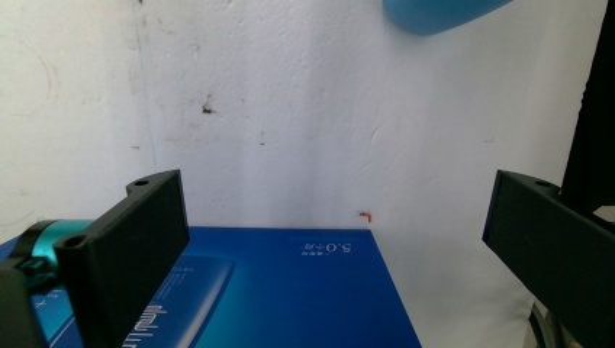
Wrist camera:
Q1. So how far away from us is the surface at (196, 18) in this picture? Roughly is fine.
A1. Around 8 inches

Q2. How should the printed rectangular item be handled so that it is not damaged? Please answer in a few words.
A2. Grip its edges gently, without crushing it.

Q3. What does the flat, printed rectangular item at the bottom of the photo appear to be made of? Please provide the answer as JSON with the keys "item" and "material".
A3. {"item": "flat printed rectangular item", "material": "cardboard or paper"}

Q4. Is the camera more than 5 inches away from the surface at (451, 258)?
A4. Yep

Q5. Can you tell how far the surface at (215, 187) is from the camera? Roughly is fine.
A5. Around 9 inches

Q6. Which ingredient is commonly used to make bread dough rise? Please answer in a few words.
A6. Yeast.

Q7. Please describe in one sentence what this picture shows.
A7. Two black gripper fingers frame a marked white surface, with a printed blue box-like item at the bottom and part of a smooth, rounded blue object at the top.

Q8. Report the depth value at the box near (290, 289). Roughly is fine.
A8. Around 7 inches

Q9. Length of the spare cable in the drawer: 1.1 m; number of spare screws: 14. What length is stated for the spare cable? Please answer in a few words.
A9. 1.1 m

